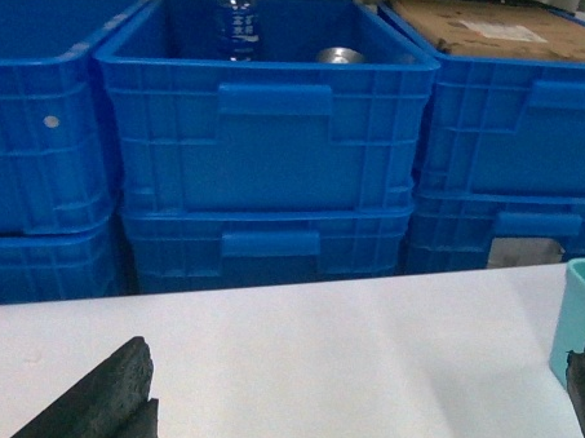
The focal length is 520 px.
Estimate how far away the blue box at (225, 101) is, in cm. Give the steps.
Physical size ≈ 29.4 cm
Edges: (114, 104), (427, 98)
Size in the image = √((427 - 114)² + (104 - 98)²) = 313 px
Depth = focal length × physical size / size in the image = 520 × 29.4 / 313 = 48.8 cm
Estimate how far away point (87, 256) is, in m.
0.497
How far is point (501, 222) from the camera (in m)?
0.621
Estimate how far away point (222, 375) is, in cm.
42.6
